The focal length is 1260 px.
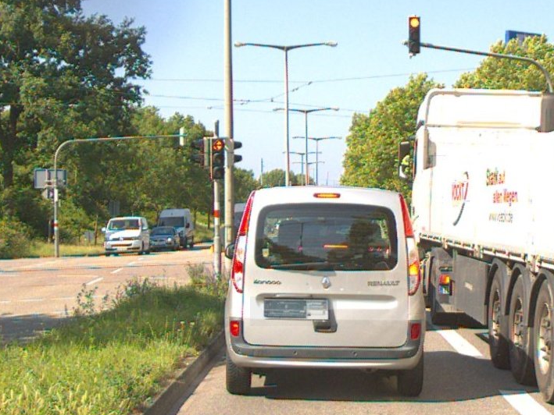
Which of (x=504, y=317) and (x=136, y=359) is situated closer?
(x=136, y=359)

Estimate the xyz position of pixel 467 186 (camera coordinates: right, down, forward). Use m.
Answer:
(2.41, -0.26, 15.80)

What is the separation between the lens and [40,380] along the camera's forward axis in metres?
9.47

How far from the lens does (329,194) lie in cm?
1139

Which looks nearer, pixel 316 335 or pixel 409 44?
pixel 316 335

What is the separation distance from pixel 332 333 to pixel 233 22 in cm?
1964

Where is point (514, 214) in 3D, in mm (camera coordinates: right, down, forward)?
(2332, 69, 12316)

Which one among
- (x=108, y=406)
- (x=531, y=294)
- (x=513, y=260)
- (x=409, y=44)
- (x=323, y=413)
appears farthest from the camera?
(x=409, y=44)

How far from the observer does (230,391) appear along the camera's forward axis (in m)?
11.2

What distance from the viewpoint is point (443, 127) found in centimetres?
2204

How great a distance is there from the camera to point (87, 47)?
7746 cm

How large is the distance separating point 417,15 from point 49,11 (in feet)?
170

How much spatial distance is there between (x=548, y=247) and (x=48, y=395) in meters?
4.59

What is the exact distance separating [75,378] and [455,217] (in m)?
8.39

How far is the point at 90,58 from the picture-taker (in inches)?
3136

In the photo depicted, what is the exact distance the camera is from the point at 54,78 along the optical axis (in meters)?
75.0

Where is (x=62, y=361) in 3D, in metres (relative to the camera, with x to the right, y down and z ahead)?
(-1.79, 1.23, 10.61)

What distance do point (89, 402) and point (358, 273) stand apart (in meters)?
2.99

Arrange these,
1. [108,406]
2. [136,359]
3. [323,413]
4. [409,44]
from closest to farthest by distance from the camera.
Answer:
[108,406] < [323,413] < [136,359] < [409,44]

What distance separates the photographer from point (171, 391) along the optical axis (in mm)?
10334

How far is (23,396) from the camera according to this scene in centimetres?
818

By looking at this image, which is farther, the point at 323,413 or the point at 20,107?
the point at 20,107

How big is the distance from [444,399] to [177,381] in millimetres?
2315
